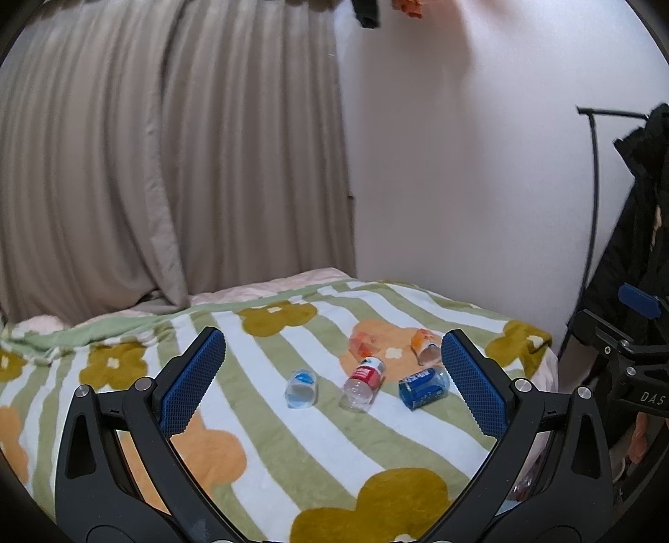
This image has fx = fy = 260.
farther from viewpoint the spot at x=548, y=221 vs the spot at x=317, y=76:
spot at x=317, y=76
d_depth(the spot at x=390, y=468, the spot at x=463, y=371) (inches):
9
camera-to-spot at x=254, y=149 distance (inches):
44
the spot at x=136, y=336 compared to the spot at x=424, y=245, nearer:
spot at x=136, y=336
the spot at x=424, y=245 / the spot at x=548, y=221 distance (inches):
21
